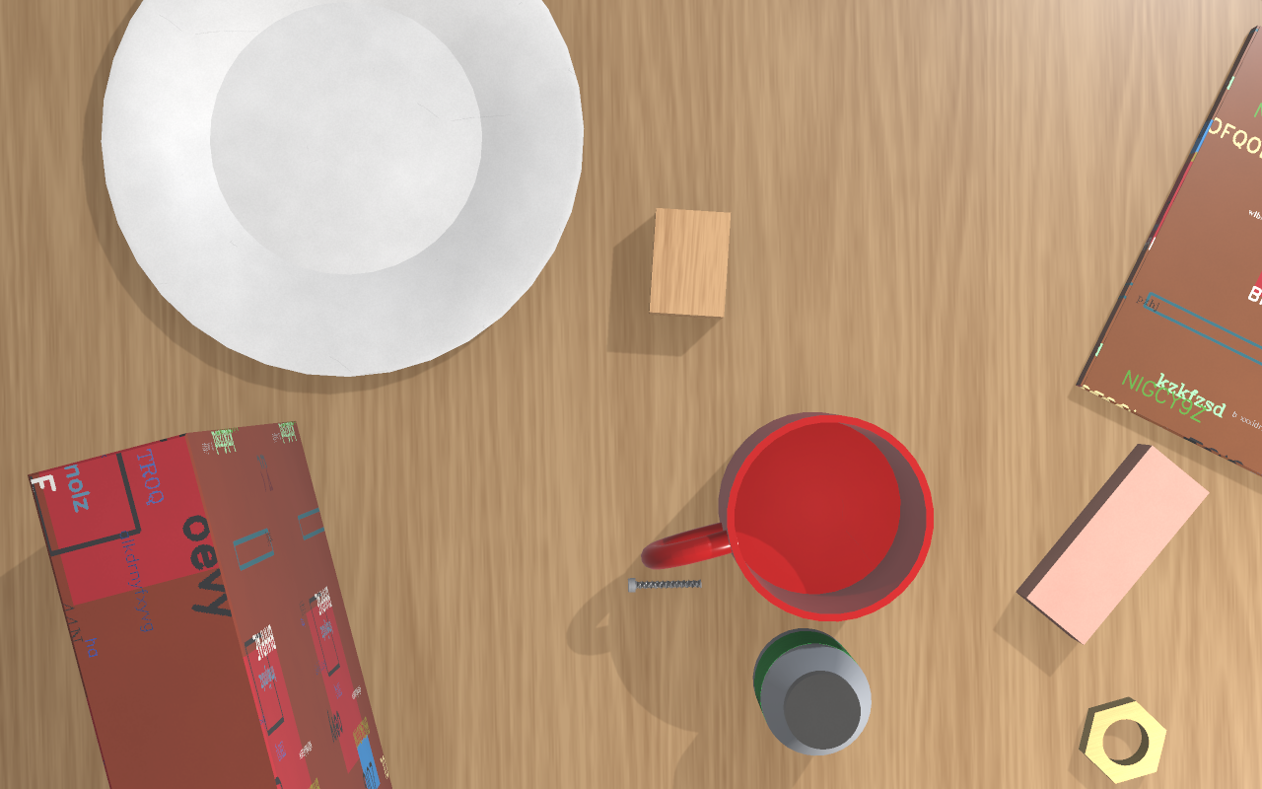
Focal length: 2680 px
What distance separates the block near (1112, 541) from the camera, in mm? Roughly is fine. Return JSON.
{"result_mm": 1150}
Can you tell if the mug near (816, 517) is more than 3000 mm away from the camera? Return JSON.
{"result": false}
Tell me the distance from the camera to the plate near (342, 170). I need it in mm. Roughly is fine. Return JSON.
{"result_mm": 1178}
Distance, the mug near (816, 517) to the plate near (342, 170), in mm? Roughly is fine. Return JSON.
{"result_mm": 258}
In terms of distance from the camera, does the point at (229, 511) exceed the point at (1177, 400)? Return JSON.
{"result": false}
Looking at this photo, what's the depth of the point at (372, 203), in mm? Roughly is fine. Return JSON.
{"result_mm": 1178}
